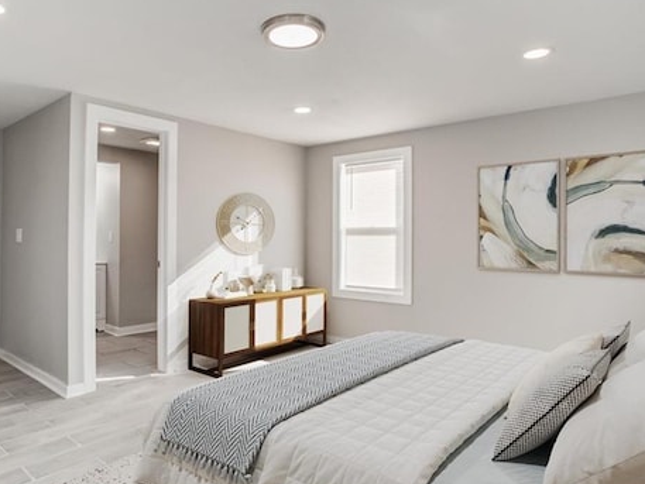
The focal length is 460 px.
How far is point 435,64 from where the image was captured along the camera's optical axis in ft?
10.1

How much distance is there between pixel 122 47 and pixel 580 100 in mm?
3509

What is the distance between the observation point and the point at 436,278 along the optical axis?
15.6 ft

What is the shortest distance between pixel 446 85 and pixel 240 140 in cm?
228

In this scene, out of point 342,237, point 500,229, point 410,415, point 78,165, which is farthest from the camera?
point 342,237

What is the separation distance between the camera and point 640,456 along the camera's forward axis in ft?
3.83

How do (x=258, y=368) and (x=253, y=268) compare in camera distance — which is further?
(x=253, y=268)

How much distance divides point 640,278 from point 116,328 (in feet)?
18.1

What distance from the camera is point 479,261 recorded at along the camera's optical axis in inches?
177

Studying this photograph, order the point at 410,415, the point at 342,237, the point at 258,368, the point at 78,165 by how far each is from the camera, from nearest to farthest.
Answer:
the point at 410,415
the point at 258,368
the point at 78,165
the point at 342,237

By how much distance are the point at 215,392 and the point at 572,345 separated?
1.44m

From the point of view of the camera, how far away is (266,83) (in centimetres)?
336

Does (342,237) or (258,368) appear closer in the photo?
(258,368)

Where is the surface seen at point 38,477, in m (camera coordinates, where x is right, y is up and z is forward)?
(-1.48, -1.23, 2.29)

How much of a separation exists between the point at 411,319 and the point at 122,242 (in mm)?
3723

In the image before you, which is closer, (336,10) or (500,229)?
(336,10)

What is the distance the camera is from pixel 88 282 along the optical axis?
358 cm

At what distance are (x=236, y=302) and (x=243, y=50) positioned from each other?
2337mm

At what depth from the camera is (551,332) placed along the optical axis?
4161 millimetres

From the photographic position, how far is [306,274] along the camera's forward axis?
576 cm

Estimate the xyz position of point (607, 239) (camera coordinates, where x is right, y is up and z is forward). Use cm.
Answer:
(221, 2, 387)

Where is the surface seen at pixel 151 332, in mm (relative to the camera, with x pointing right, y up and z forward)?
(-2272, -1199, 5957)

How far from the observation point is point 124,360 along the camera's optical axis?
14.9 ft
